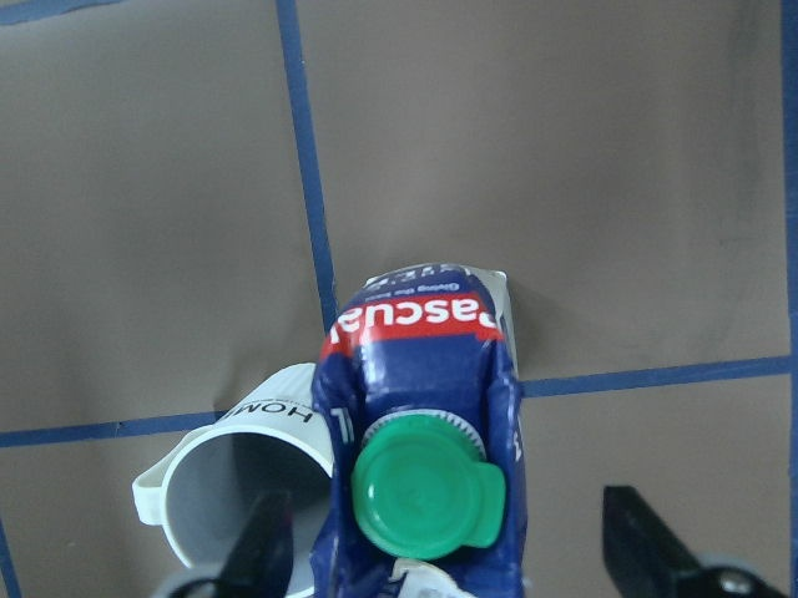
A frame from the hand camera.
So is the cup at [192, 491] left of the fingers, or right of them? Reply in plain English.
Hmm, left.
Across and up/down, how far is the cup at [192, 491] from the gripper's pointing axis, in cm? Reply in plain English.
Move 10.5 cm left and 3.8 cm down.
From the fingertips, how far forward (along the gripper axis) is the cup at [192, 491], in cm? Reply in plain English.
9.3 cm in the pointing direction.
